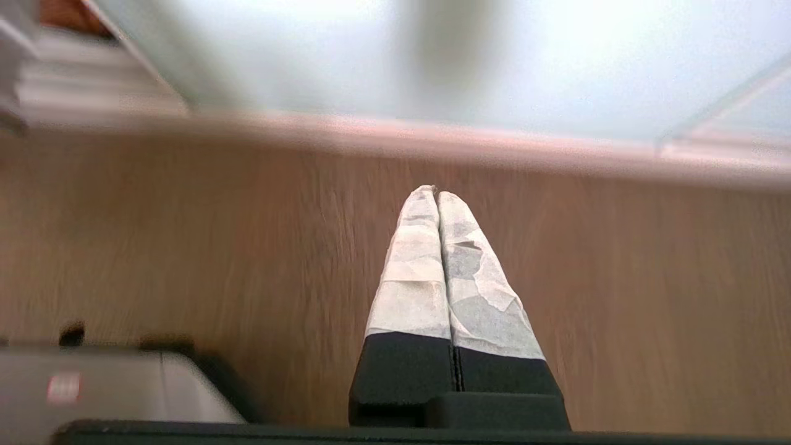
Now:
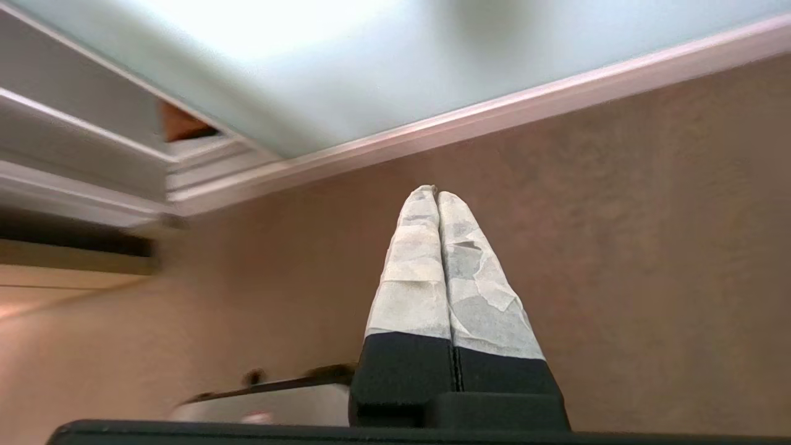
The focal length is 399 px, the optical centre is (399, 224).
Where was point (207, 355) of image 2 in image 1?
[7, 293]
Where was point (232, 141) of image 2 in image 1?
[127, 56]
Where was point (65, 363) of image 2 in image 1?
out of view
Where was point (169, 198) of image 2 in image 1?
[17, 91]
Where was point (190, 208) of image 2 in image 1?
[40, 113]
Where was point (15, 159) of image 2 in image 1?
out of view
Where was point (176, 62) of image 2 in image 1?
out of view
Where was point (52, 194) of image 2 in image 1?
out of view
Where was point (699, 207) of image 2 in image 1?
[551, 270]
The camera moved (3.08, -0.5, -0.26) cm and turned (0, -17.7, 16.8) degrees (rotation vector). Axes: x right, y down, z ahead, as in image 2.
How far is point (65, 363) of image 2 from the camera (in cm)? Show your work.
In image 1: out of view, so can't triangulate
Depth ≈ 95.2 cm
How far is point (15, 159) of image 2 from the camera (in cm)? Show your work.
In image 1: out of view, so can't triangulate
Depth ≈ 60.3 cm
